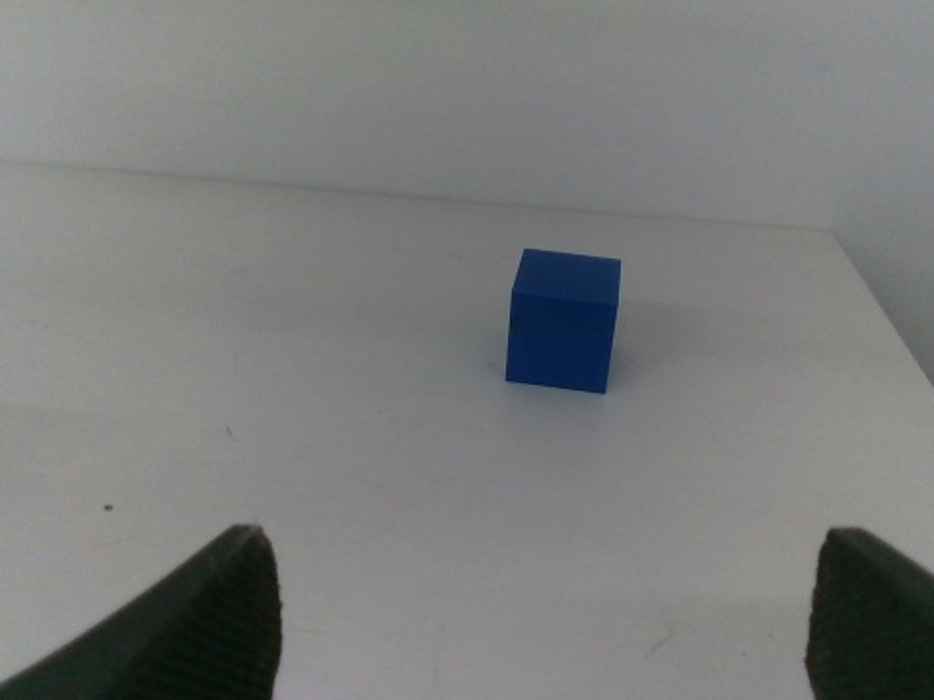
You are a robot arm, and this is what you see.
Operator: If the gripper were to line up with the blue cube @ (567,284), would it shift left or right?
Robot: right
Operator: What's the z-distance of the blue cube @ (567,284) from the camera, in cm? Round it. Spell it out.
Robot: forty-three centimetres
